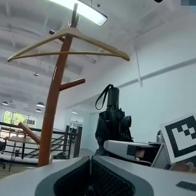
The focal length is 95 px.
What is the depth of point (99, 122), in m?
0.22
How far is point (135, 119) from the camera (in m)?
1.50
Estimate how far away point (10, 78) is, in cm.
359.7
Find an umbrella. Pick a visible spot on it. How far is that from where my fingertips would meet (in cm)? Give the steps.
Where the fingertips would meet: at (95, 155), depth ≈ 11.0 cm
Umbrella: at (112, 120), depth ≈ 21.2 cm
Ahead = object depth - fingertip depth = 21.2 - 11.0 = 10.2 cm
Right of the fingertips ≈ 4.6 cm
Down from the fingertips ≈ -3.4 cm
Straight-line distance = sqrt(ahead^2 + right^2 + down^2) = sqrt(10.2^2 + 4.6^2 + (-3.4)^2) = 11.7 cm
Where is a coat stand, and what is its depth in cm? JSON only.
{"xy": [54, 109], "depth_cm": 27.3}
